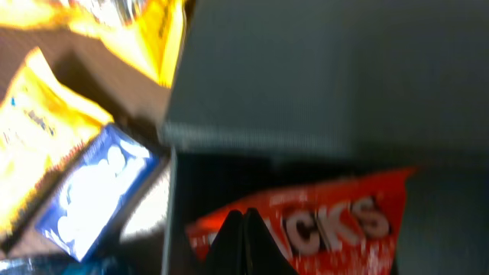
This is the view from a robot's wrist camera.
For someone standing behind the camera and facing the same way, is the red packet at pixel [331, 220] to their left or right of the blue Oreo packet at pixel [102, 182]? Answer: right
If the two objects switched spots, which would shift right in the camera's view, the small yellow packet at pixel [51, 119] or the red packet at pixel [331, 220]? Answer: the small yellow packet
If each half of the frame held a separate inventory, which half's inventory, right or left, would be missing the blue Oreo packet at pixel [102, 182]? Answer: right
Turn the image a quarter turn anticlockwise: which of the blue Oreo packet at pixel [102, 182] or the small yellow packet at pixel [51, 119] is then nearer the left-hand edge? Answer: the small yellow packet
